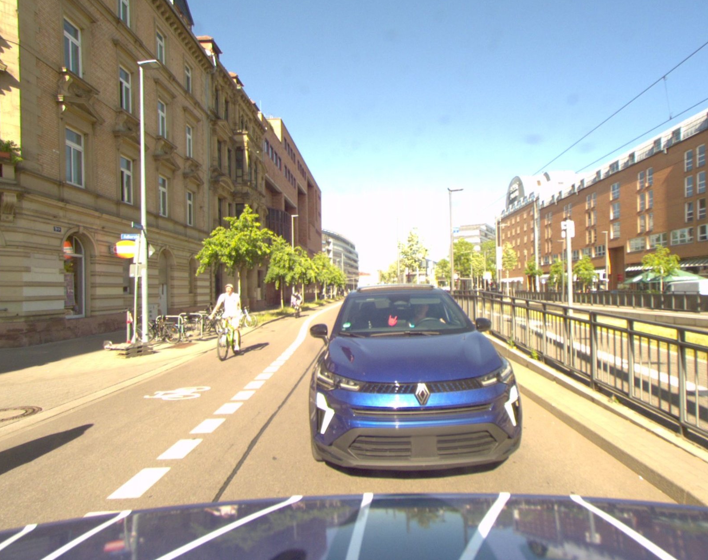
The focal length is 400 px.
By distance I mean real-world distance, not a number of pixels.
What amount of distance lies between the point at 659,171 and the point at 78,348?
192 ft

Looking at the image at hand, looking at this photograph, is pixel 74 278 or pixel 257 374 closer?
pixel 257 374

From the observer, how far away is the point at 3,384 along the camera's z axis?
8.23 metres

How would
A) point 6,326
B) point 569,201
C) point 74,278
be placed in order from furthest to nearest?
point 569,201
point 74,278
point 6,326

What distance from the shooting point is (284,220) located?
137ft

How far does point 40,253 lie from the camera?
13.0 meters

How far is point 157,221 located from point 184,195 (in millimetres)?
3288

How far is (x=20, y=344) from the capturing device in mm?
12125

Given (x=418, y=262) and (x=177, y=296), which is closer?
(x=177, y=296)

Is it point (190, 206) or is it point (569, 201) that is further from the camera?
point (569, 201)

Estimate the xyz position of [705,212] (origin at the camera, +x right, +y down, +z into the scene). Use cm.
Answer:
(3839, -733, 4285)

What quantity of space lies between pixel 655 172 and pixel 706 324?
44491 mm

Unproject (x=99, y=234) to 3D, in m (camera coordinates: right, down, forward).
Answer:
(-9.55, -1.67, 15.63)

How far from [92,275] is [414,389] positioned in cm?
1605

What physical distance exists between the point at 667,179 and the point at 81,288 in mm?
56751

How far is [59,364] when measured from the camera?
10183 mm

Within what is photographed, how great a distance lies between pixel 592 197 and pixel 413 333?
69.0 m

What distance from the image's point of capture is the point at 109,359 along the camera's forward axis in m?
10.8

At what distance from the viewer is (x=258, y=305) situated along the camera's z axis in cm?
3497

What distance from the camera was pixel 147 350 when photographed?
1058cm

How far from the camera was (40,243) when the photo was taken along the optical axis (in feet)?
42.7

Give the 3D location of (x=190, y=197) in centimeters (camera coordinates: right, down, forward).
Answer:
(-949, -475, 2412)

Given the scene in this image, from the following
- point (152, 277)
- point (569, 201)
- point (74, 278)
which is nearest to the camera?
point (74, 278)
